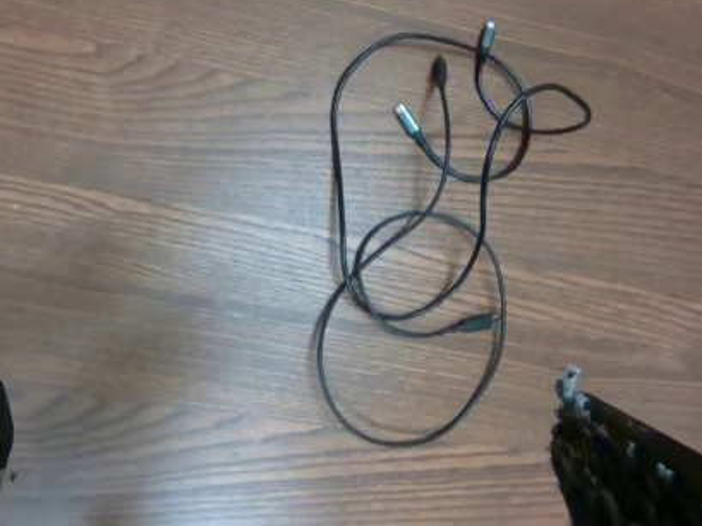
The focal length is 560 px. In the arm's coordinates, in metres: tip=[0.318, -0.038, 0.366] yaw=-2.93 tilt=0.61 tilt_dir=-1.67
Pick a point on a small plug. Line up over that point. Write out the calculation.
Small plug: at (400, 110)
Where the gripper would land: (194, 308)
Offset right in the image ≈ 0.181 m
Offset up in the image ≈ 0.179 m
Image right, in the arm's axes = (cos(yaw), sin(yaw)) = (cos(-2.93), sin(-2.93)) = (-0.978, -0.210)
Image up, in the arm's axes = (-sin(yaw), cos(yaw)) = (0.210, -0.978)
Move = offset right × image right + offset up × image up = 0.181 × (-0.978, -0.210) + 0.179 × (0.210, -0.978) = (-0.139, -0.213) m
Goal = tip + move = (0.318, -0.038) + (-0.139, -0.213) = (0.179, -0.251) m
Distance to move = √((-0.139)² + (-0.213)²) = 0.254 m
Lined up before moving (within 0.02 m)? 0.254 ≥ 0.02, so no
